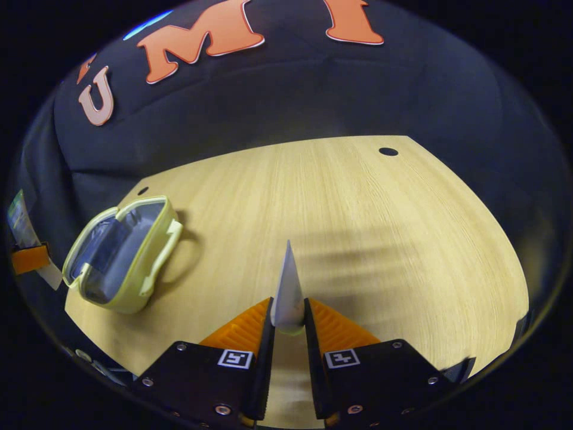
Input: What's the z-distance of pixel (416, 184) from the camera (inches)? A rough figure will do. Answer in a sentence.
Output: Seen from the camera, pixel (416, 184) lies at a depth of 13 in.
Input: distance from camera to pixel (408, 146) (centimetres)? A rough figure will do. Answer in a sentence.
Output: The camera sees pixel (408, 146) at a depth of 44 cm.
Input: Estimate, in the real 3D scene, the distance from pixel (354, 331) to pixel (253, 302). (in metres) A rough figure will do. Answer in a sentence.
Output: The 3D distance between pixel (354, 331) and pixel (253, 302) comes to 0.17 m.
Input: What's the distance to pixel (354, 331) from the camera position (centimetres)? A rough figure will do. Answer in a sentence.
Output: Relative to the camera, pixel (354, 331) sits at a depth of 9 cm.
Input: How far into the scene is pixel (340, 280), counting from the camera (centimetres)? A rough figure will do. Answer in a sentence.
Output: The distance between the lens and pixel (340, 280) is 23 cm.
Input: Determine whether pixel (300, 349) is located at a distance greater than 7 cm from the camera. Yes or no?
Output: Yes
